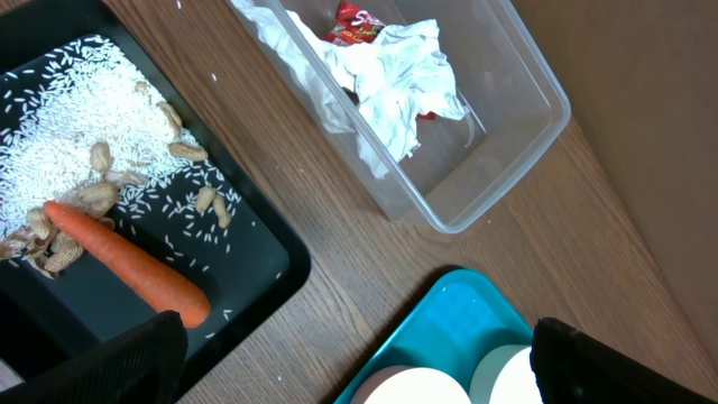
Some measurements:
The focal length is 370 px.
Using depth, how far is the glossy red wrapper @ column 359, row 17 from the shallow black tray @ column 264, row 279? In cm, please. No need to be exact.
25 centimetres

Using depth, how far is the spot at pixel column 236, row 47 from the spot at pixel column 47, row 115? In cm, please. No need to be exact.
15 centimetres

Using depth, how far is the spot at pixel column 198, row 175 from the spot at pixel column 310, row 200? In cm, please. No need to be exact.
10 centimetres

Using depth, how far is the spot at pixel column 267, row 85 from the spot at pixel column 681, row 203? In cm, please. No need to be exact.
49 centimetres

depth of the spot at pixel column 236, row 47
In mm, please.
328 millimetres

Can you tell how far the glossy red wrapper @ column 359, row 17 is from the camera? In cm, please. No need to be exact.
32 centimetres

